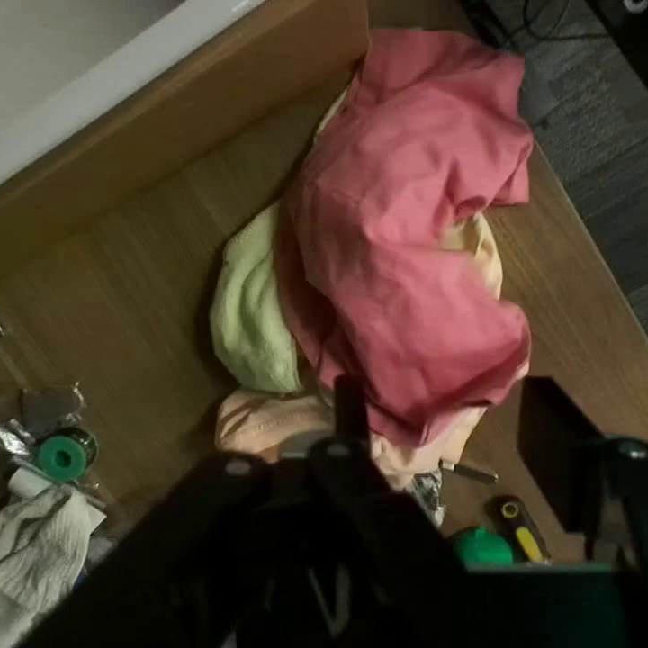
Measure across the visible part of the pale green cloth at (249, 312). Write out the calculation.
True span: about 14.6 cm
Edge pixels: (239, 232), (260, 390)
Apparent span = sqrt((260 - 239)^2 + (390 - 232)^2) = 159 px
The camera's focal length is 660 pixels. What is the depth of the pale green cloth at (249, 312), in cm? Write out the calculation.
Distance from the camera = focal length * true span / apparent span = 660 * 14.6 / 159 = 60.6 cm
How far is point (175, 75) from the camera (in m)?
0.34
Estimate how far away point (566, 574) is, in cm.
9.6
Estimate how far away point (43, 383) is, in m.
0.67
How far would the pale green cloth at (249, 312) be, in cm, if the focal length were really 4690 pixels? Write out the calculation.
Distance from the camera = focal length * true span / apparent span = 4690 * 14.6 / 159 = 430.7 cm
